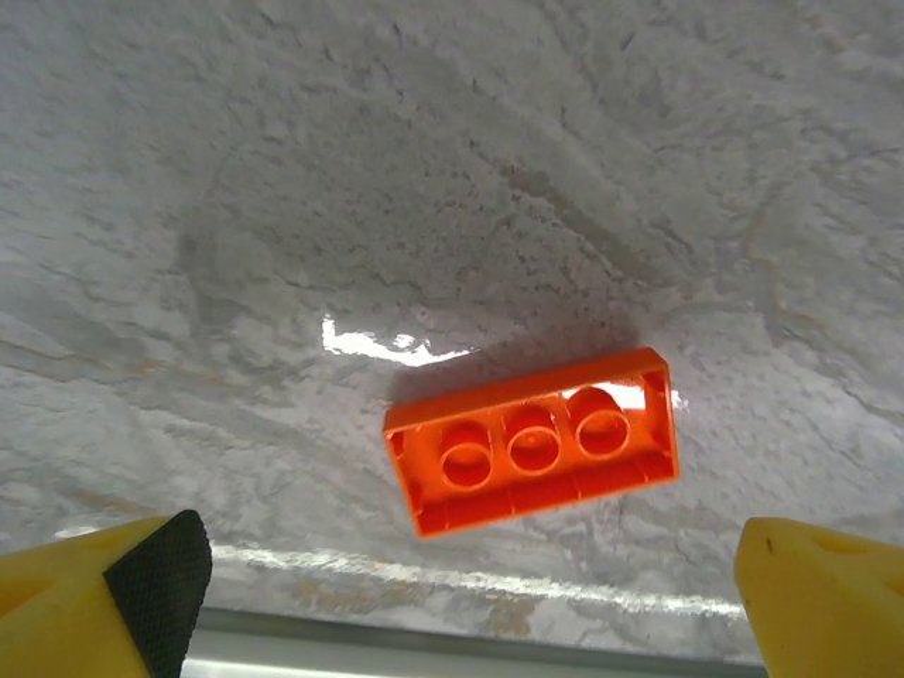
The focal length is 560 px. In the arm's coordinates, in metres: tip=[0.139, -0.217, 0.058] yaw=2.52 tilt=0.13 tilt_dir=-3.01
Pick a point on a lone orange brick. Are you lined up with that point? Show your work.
Lone orange brick: pixel (530, 458)
Where the gripper would land: (451, 438)
Error right in the picture ≈ 0.019 m
Error up in the picture ≈ -0.007 m
Picture right, in the arm's axes = (cos(yaw), sin(yaw)) = (cos(2.52), sin(2.52)) = (-0.813, 0.582)
Picture up, in the arm's axes = (-sin(yaw), cos(yaw)) = (-0.582, -0.813)
Move = error right · picture right + error up · picture up = 0.019 · (-0.813, 0.582) + (-0.007) · (-0.582, -0.813) = (-0.011, 0.017) m
Target = tip + move = (0.139, -0.217) + (-0.011, 0.017) = (0.128, -0.200) m
Distance to move = √((-0.011)² + 0.017²) = 0.02025 m
Lined up (within 0.02 m)? 0.02025 ≥ 0.02, so no
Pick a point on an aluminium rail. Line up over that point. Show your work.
Aluminium rail: pixel (425, 654)
Where the gripper would land: (451, 438)
Error right in the picture ≈ -0.009 m
Error up in the picture ≈ -0.084 m
Picture right, in the arm's axes = (cos(yaw), sin(yaw)) = (cos(2.52), sin(2.52)) = (-0.813, 0.582)
Picture up, in the arm's axes = (-sin(yaw), cos(yaw)) = (-0.582, -0.813)
Move = error right · picture right + error up · picture up = -0.009 · (-0.813, 0.582) + (-0.084) · (-0.582, -0.813) = (0.056, 0.063) m
Target = tip + move = (0.139, -0.217) + (0.056, 0.063) = (0.195, -0.154) m
Distance to move = √(0.056² + 0.063²) = 0.084 m
Lined up already (within 0.02 m)? 0.084 ≥ 0.02, so no
